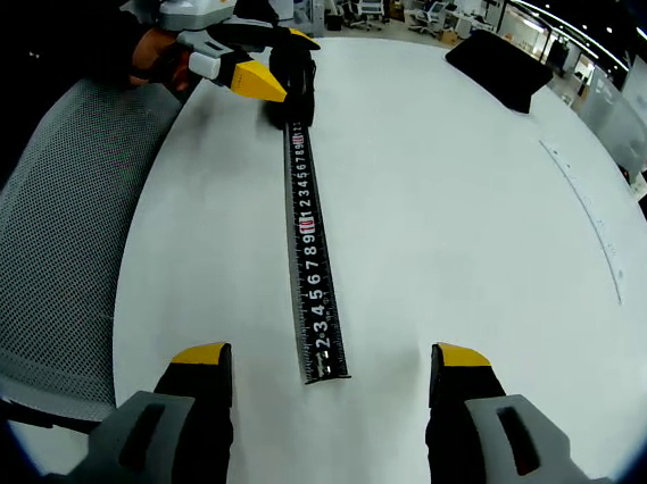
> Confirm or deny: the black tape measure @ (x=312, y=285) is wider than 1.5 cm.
yes
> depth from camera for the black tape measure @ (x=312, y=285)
14.9 cm
